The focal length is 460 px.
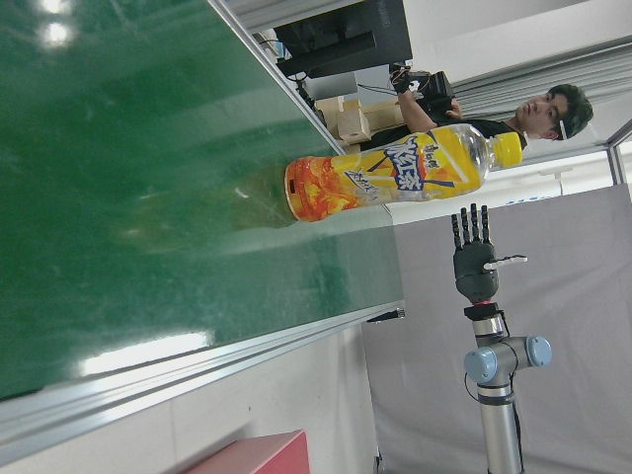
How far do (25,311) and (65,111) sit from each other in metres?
0.079

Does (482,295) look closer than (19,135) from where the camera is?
No

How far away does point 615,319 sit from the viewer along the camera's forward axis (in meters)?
1.398

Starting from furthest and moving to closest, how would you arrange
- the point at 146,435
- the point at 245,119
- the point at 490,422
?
the point at 490,422, the point at 146,435, the point at 245,119

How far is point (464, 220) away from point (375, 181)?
0.896 meters

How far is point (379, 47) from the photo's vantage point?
3.952ft

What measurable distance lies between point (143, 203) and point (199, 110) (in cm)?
9.6

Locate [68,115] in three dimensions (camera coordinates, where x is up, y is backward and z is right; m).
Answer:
(0.047, -0.177, -0.097)

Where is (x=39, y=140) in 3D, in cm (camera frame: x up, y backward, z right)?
(3.4, -16.2, -9.9)

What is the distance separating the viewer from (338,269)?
59.3 cm

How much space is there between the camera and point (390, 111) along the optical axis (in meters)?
2.017

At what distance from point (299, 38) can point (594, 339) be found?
1.245 m

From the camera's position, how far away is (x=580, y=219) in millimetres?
1448

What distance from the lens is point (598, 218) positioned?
4.699 feet

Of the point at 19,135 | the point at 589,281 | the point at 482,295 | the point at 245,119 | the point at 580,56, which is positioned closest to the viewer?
the point at 19,135

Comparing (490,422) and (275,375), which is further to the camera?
(490,422)

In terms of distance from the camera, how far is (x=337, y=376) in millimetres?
1226

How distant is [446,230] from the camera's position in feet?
5.114

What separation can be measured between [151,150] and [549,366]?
152.9 centimetres

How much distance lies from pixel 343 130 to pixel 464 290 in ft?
2.833

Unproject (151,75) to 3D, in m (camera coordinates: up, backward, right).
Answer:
(0.084, -0.238, -0.087)

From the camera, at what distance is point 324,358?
3.743 ft

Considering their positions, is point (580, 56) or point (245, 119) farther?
point (580, 56)
